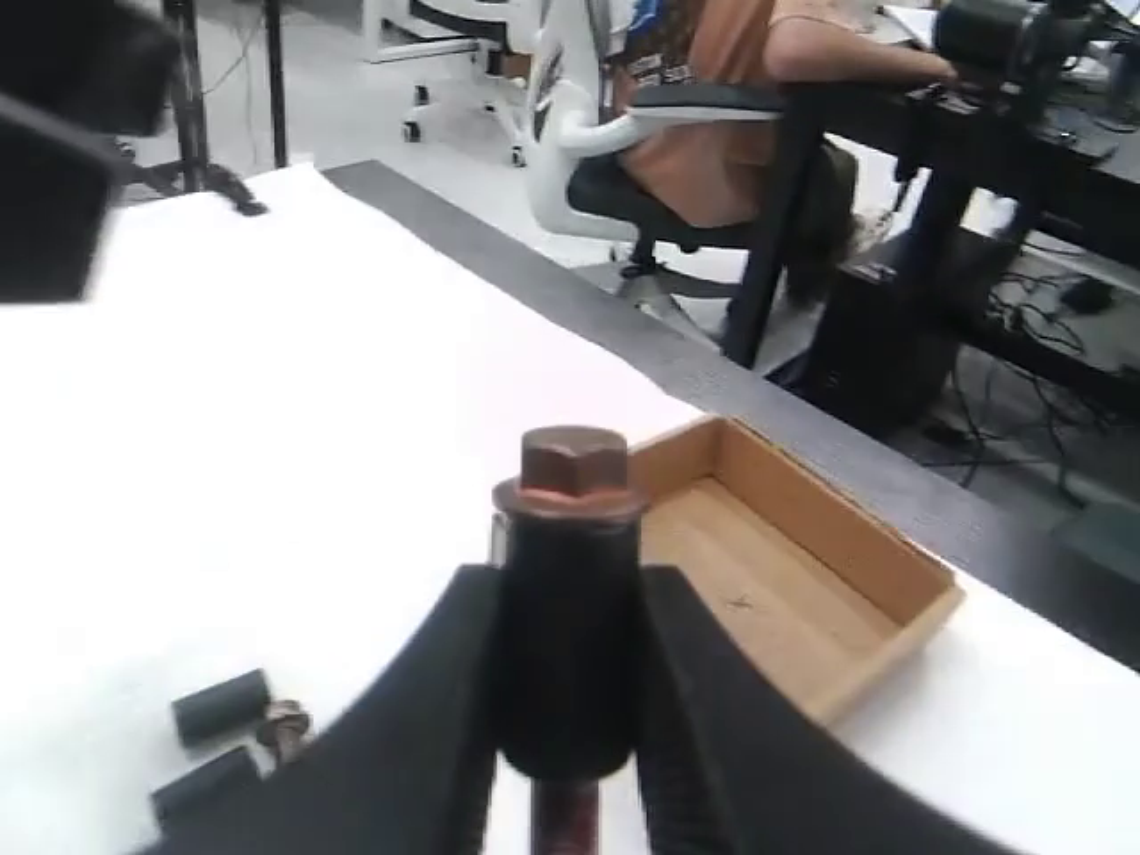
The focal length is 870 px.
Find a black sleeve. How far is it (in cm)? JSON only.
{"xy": [565, 624], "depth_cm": 10.5}
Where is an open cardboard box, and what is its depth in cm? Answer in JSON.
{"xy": [784, 569], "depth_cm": 44.4}
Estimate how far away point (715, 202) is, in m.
1.62
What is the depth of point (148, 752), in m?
0.33
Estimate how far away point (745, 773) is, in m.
0.07
